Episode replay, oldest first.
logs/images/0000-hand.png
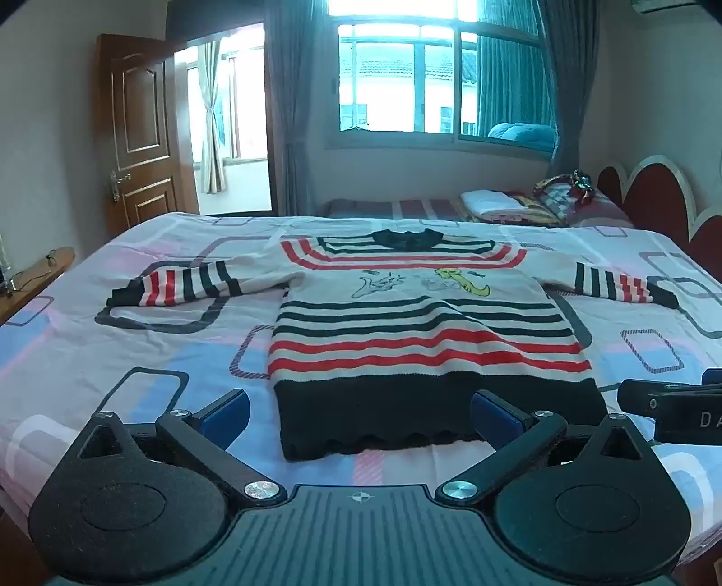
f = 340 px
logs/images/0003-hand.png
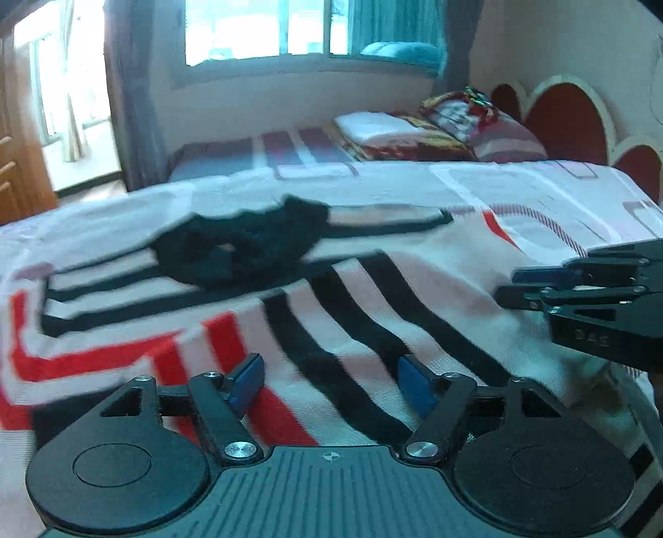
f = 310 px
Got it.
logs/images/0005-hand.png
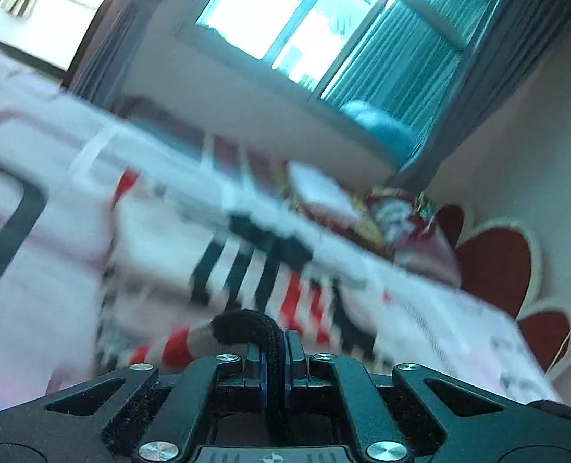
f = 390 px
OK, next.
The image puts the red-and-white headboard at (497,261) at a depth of 202 centimetres.
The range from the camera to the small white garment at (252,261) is 49 centimetres.
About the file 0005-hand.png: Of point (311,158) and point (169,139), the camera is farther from point (311,158).
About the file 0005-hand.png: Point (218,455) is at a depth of 6 centimetres.
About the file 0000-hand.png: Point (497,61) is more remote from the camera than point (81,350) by 211 centimetres.
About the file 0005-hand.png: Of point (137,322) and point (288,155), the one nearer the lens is point (137,322).
